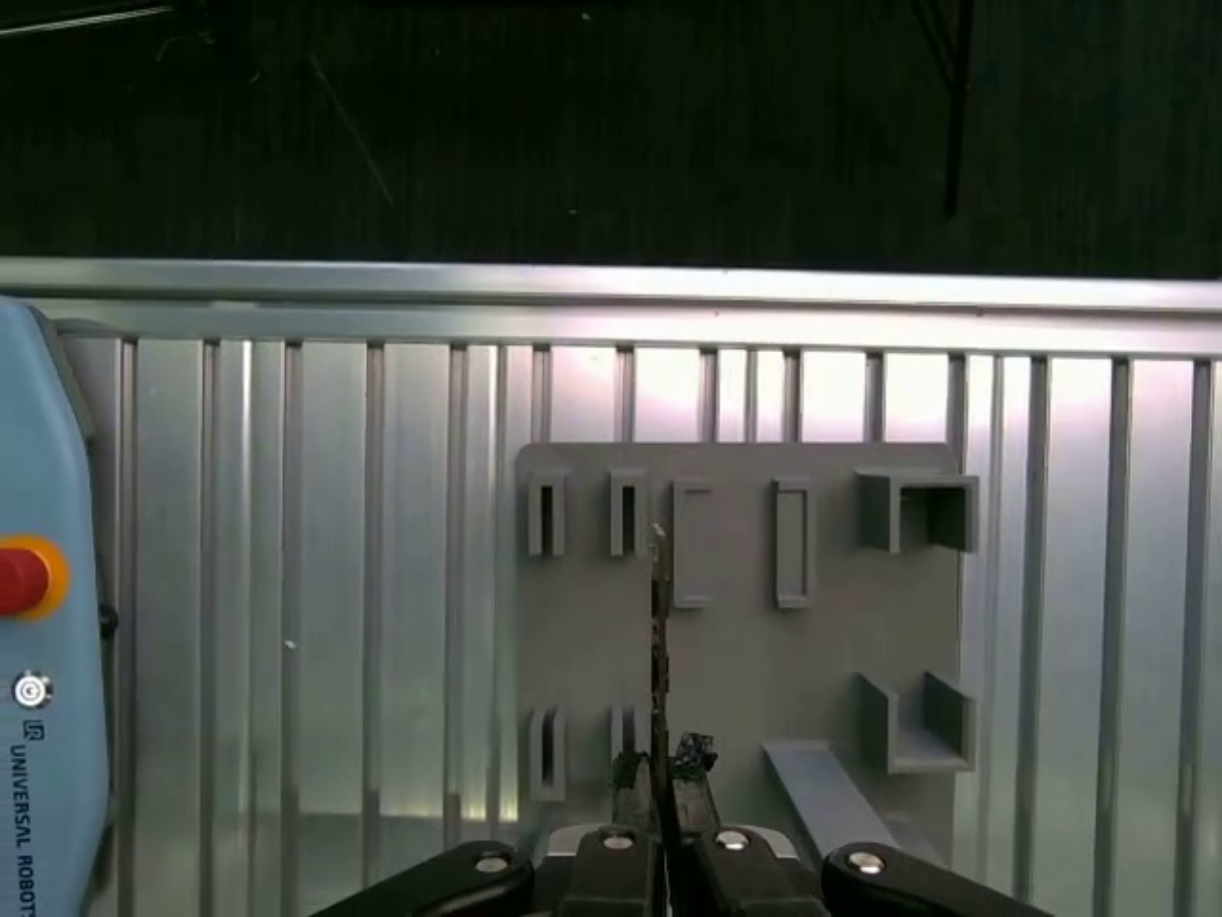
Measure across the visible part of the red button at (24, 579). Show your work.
Actual size: about 2.6 cm
Opposite edges: (24, 549), (24, 612)
Size in the image = 612 - 549 = 63 px
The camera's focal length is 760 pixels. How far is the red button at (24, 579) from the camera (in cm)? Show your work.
Depth = focal length * actual size / size in the image = 760 * 2.6 / 63 = 31.4 cm
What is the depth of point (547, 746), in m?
0.34
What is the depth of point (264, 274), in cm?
35.8
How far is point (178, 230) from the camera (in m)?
1.19
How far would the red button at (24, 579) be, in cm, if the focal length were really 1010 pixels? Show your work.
Depth = focal length * actual size / size in the image = 1010 * 2.6 / 63 = 41.7 cm
